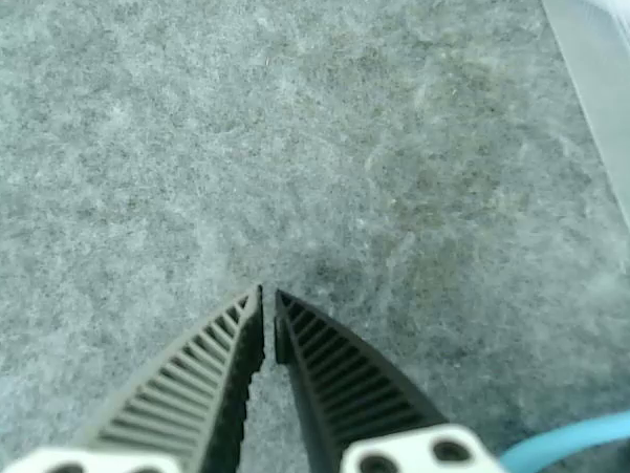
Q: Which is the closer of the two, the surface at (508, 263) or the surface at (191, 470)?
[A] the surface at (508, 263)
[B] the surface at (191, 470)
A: B
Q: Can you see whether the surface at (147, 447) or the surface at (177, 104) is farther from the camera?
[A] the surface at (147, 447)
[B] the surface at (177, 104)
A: B
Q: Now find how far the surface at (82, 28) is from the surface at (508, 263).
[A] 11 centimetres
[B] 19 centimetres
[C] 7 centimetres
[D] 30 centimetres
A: B
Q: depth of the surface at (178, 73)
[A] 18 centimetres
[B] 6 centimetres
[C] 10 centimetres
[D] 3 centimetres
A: A
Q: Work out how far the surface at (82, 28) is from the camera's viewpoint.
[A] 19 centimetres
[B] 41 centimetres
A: A
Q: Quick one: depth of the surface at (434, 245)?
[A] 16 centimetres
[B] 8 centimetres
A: A
